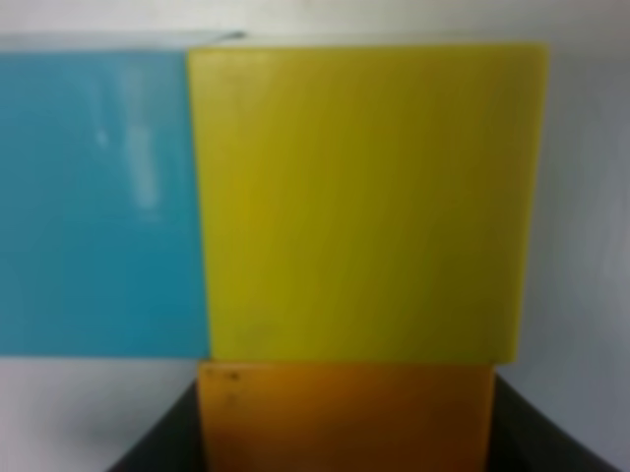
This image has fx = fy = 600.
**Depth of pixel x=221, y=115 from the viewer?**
3.3 inches.

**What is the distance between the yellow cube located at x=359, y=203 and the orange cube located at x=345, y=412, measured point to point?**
1.4 inches.

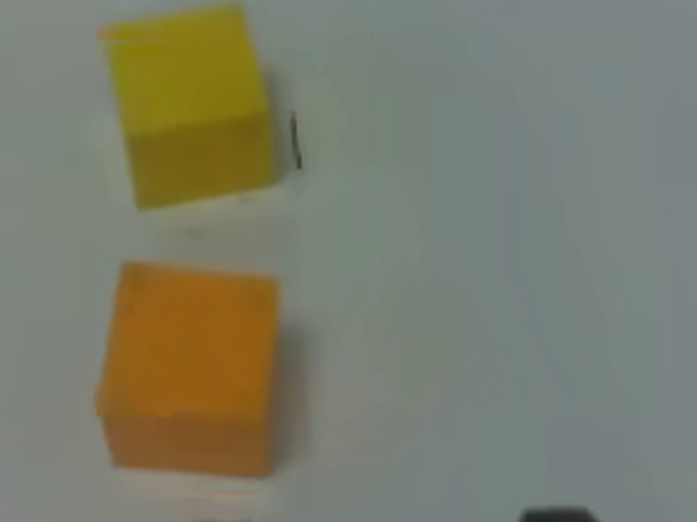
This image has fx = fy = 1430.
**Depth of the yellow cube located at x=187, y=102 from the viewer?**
15.4 inches.

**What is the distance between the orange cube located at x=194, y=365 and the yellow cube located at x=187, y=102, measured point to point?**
3.1 inches.

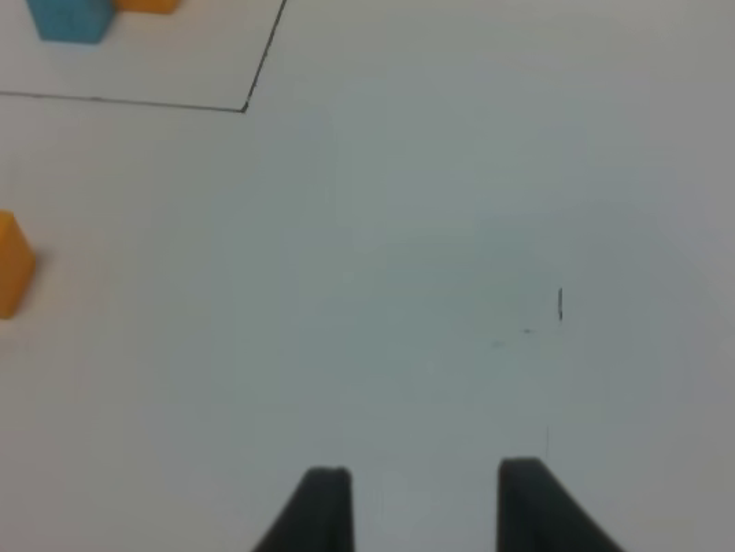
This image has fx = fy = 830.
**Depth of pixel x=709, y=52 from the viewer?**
22.6 inches.

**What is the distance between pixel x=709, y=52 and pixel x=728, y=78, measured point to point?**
1.1 inches.

